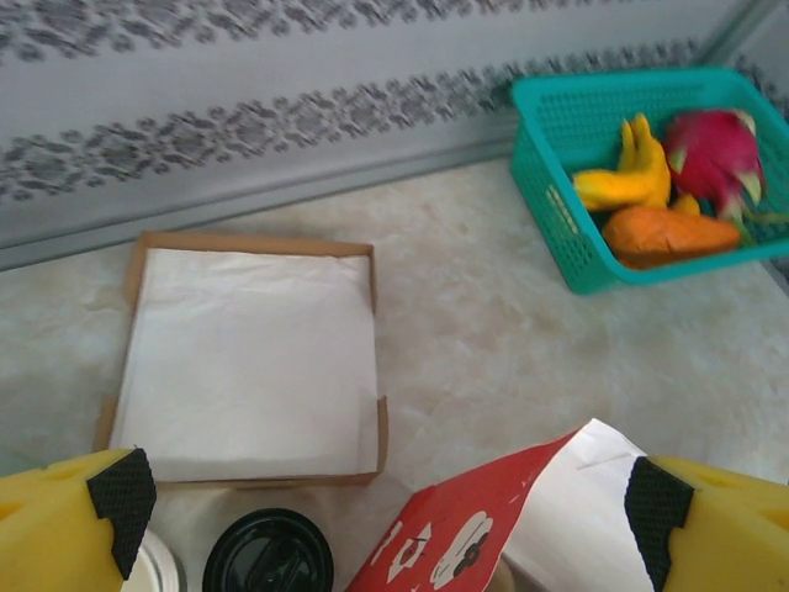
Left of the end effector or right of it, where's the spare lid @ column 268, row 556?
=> left
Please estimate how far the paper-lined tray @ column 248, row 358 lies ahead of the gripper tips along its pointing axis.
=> 10.8 inches
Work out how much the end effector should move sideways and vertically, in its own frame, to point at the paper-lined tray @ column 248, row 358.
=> 4.7 inches left and 6.0 inches down
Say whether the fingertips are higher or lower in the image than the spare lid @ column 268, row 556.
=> higher
